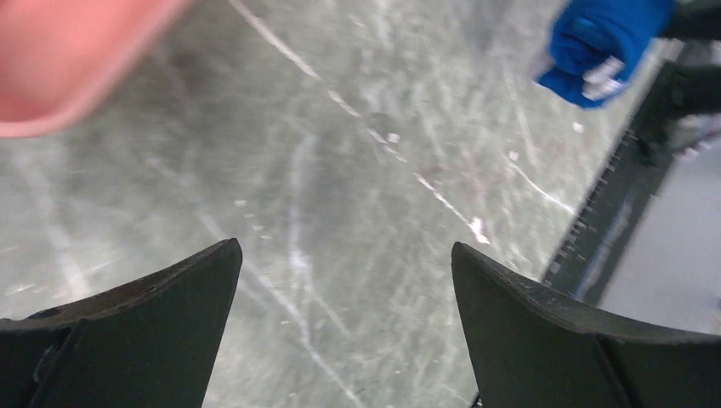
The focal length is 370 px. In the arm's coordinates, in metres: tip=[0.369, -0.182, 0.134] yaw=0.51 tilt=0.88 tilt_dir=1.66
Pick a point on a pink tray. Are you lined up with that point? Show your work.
Pink tray: pixel (76, 42)
Spot straight below the gripper: (273, 213)
Offset right in the picture ~ -0.105 m
Offset up in the picture ~ 0.097 m
Picture right, in the arm's axes = (cos(yaw), sin(yaw)) = (cos(0.51), sin(0.51)) = (0.873, 0.488)
Picture up, in the arm's axes = (-sin(yaw), cos(yaw)) = (-0.488, 0.873)
Move = offset right * picture right + offset up * picture up = -0.105 * (0.873, 0.488) + 0.097 * (-0.488, 0.873) = (-0.139, 0.033) m
Target = tip + move = (0.369, -0.182) + (-0.139, 0.033) = (0.230, -0.149) m
Distance to move = sqrt((-0.139)**2 + 0.033**2) = 0.143 m
Lined up (within 0.02 m)? 0.143 >= 0.02, so no
